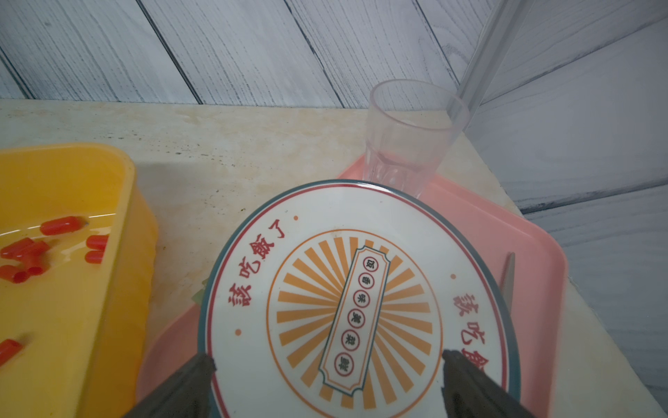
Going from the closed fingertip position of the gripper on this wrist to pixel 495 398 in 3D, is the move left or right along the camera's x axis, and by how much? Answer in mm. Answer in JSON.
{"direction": "right", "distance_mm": 47}

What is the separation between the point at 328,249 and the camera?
0.191 m

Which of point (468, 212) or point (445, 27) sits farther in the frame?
point (445, 27)

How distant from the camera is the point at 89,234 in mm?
207

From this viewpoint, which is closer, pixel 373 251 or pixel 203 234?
pixel 373 251

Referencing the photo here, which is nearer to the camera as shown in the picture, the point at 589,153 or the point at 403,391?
the point at 403,391

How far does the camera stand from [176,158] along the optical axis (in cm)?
27.3

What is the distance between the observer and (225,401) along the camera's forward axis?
0.121 m

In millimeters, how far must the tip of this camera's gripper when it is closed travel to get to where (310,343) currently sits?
63

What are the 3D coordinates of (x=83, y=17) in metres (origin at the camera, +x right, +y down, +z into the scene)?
(-0.311, -0.241, 0.297)

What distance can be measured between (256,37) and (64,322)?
1.179 feet

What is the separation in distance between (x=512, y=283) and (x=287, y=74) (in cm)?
38.2

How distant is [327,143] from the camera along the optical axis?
0.320 m

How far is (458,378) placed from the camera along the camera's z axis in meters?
0.081

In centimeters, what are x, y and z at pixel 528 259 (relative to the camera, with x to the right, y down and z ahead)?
(19.0, 3.4, 22.3)

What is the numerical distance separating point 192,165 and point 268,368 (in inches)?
8.94

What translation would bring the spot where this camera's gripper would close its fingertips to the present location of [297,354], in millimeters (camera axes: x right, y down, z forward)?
(-21, 27, 52)

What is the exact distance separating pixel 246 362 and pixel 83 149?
0.638 ft

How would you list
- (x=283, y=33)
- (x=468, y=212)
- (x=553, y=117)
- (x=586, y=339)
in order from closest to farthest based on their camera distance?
(x=586, y=339)
(x=468, y=212)
(x=553, y=117)
(x=283, y=33)

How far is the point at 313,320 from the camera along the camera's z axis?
161mm

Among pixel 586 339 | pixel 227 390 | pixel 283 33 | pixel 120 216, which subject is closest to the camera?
pixel 227 390

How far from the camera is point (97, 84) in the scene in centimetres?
34.7

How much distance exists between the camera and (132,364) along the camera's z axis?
136mm

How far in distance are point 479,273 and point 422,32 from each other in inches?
13.68

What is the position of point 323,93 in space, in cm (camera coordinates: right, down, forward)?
(-1.0, -19.8, 38.9)

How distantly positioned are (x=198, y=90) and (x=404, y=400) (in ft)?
1.450

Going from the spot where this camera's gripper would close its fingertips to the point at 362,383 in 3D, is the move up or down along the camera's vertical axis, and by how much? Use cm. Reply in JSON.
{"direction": "down", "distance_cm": 4.2}
